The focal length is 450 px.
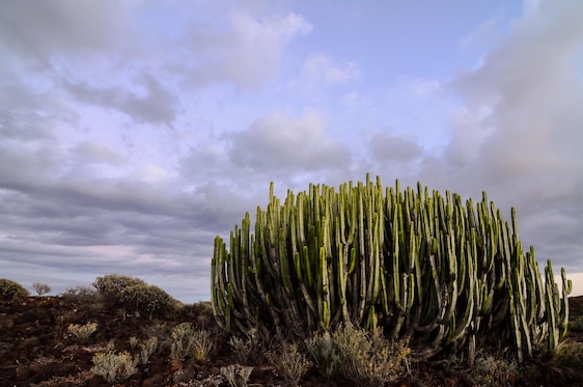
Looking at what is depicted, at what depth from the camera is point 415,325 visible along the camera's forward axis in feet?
24.2

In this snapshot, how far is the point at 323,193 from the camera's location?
8.40 m

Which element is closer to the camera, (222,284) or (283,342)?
(283,342)

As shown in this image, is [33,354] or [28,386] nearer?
[28,386]

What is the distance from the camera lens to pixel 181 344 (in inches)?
272

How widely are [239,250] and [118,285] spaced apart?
7.55 m

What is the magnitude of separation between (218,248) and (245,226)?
72 centimetres

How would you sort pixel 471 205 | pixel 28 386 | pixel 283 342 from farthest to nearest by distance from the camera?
pixel 471 205, pixel 283 342, pixel 28 386

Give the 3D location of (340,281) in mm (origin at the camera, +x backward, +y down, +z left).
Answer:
(-6929, 1381, -771)

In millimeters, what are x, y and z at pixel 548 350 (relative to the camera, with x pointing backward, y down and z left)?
(-7722, 2770, -4533)

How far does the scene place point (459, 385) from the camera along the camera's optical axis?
6300 mm

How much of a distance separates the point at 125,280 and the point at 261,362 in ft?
30.8

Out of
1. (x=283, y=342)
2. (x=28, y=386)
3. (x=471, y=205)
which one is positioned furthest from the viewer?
(x=471, y=205)

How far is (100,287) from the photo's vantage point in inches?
570

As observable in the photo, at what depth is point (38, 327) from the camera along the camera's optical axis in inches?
375

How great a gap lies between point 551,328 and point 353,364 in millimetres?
4100

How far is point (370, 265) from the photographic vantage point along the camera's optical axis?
23.2 feet

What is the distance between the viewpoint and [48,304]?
12.1 metres

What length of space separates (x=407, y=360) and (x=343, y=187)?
3328 mm

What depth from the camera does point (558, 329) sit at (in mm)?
8137

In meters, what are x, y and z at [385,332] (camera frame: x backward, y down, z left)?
(-7.57, 2.39, -1.61)

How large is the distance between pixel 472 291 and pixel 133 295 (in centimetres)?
946
